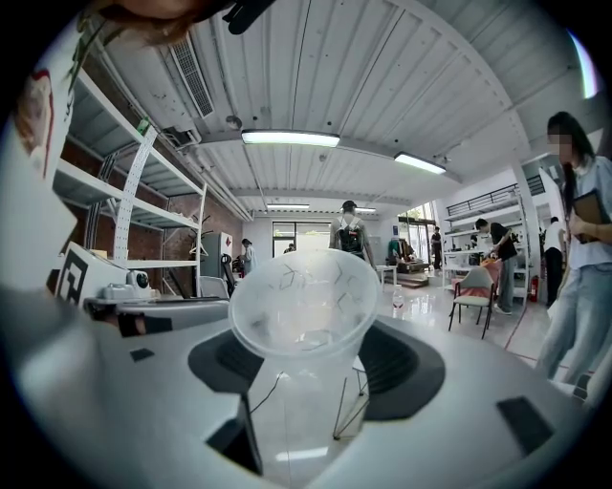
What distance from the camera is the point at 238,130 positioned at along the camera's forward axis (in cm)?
169.2

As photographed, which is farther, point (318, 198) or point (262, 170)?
point (318, 198)

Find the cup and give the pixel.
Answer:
(301, 307)

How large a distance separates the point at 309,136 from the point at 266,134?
52.5 centimetres

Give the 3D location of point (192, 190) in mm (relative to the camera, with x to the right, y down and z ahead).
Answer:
(-1432, -644, 1404)

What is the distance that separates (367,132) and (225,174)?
118.12 inches

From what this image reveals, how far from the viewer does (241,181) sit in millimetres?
3233

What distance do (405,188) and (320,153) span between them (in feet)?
9.24

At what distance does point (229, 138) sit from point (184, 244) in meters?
1.84

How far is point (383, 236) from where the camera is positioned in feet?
18.39

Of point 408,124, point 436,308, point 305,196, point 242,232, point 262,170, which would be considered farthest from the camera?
point 242,232

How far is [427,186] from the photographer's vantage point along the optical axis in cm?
325.4

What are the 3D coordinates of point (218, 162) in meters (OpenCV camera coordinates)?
(-1.844, -1.618, 2.375)

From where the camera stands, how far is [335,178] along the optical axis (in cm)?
325.0

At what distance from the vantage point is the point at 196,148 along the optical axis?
1.52m

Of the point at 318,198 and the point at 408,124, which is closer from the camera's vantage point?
the point at 408,124

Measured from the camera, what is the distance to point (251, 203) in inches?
179.90

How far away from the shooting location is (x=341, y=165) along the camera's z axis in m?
2.76
